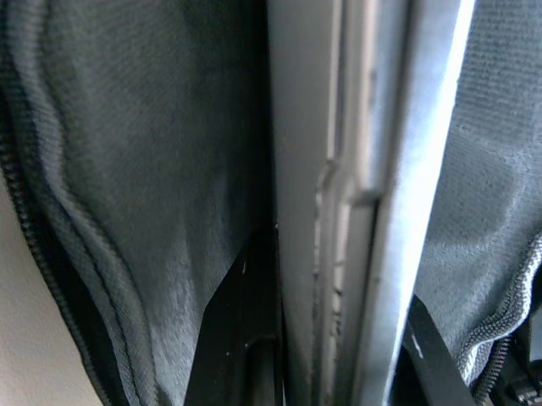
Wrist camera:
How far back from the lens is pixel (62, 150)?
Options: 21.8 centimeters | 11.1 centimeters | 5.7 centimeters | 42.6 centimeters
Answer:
5.7 centimeters
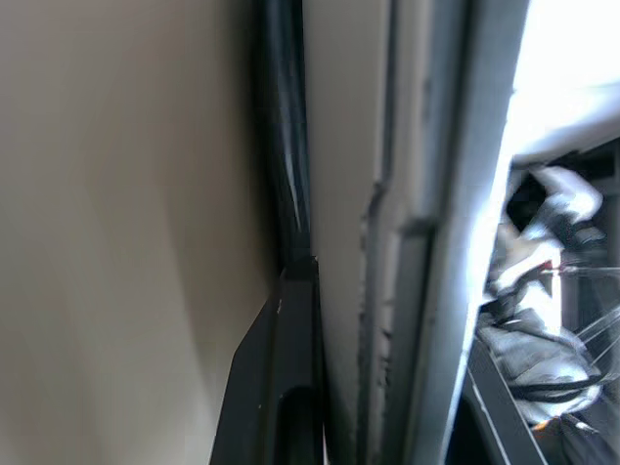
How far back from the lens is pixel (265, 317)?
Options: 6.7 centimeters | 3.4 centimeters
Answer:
6.7 centimeters
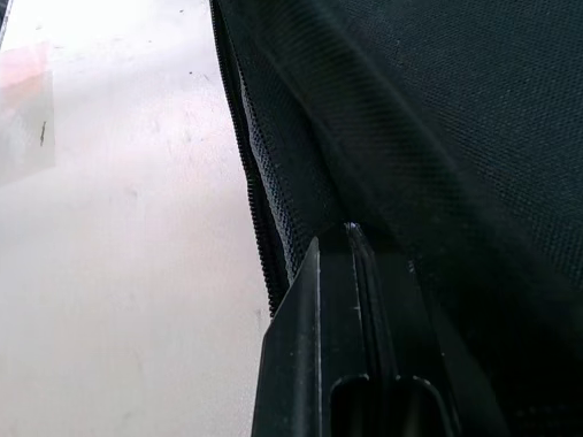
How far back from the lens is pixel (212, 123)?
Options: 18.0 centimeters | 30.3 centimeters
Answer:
18.0 centimeters
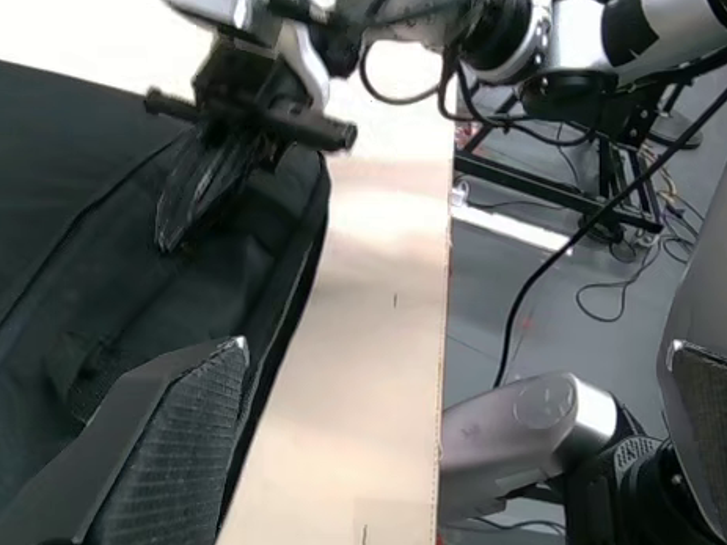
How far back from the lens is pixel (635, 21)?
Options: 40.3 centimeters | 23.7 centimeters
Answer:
40.3 centimeters
